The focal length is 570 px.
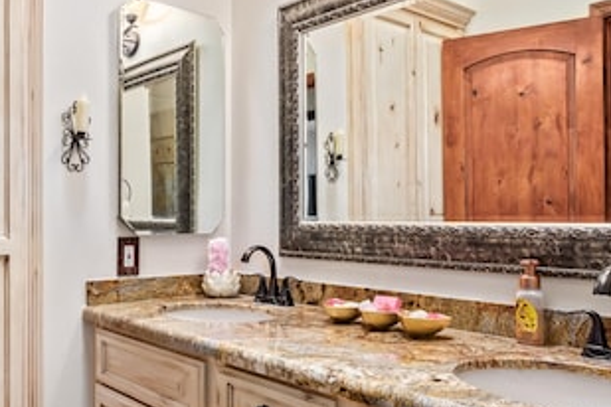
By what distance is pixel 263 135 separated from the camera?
79.2 inches

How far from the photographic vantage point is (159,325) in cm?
143

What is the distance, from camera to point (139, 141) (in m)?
1.82

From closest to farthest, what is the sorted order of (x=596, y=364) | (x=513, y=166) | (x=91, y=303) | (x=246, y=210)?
(x=596, y=364) < (x=513, y=166) < (x=91, y=303) < (x=246, y=210)

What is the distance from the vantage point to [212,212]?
2028 millimetres

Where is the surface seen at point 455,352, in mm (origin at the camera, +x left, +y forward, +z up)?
(-303, 1220, -310)

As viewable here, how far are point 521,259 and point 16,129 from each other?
1342 mm

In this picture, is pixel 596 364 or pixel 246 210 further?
pixel 246 210

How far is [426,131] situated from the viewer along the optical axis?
1.57 m

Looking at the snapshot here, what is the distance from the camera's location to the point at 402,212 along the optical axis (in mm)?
1621

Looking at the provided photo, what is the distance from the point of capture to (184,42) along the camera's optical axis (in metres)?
1.96

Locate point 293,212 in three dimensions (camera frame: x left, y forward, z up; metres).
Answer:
(0.05, 1.89, -0.03)

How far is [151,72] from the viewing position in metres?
1.84

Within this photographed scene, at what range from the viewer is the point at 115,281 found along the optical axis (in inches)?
69.2

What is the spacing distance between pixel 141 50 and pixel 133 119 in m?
0.23

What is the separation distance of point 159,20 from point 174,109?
0.97 feet

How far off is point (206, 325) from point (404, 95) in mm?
822

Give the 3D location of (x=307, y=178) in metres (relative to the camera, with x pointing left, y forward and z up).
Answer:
(0.00, 1.86, 0.08)

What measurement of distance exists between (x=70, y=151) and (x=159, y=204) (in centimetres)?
35

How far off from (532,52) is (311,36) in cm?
72

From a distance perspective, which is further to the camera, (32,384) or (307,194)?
(307,194)

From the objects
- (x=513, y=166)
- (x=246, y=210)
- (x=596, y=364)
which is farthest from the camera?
(x=246, y=210)

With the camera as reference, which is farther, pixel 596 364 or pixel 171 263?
pixel 171 263
